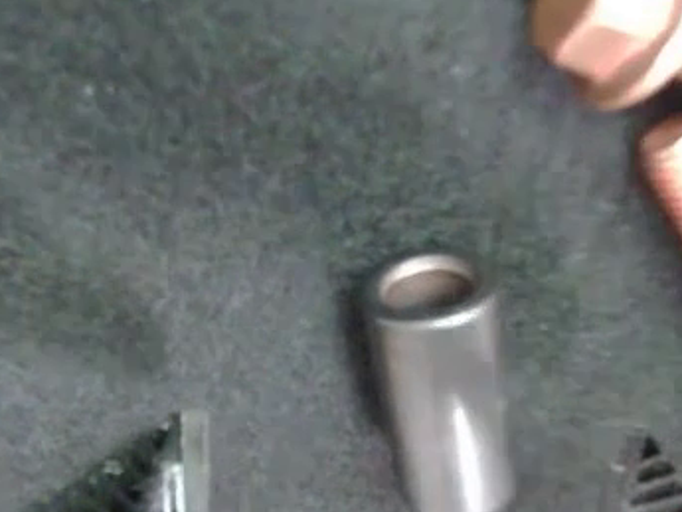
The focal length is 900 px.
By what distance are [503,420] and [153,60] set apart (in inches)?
3.08

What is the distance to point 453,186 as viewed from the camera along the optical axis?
0.445 ft

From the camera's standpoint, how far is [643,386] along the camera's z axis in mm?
153

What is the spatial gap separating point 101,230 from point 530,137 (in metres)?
0.065

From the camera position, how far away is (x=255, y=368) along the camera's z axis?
0.149 metres

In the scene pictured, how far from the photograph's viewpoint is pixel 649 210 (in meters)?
0.139

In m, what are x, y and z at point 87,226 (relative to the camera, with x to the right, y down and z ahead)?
(-0.039, -0.005, 0.136)

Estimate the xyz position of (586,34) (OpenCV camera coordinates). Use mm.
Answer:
(29, -27, 114)

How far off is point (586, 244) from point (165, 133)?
2.58 inches

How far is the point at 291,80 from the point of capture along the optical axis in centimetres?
12.7

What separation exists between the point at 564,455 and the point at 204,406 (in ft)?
0.209

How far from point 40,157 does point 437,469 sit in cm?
7.9

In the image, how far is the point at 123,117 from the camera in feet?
0.423

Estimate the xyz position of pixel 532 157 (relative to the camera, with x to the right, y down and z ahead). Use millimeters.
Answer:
(28, -14, 134)

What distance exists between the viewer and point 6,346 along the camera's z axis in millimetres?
145

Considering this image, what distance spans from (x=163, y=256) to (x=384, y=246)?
0.113 ft

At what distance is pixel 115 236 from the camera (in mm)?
137

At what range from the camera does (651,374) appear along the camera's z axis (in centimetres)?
15.2
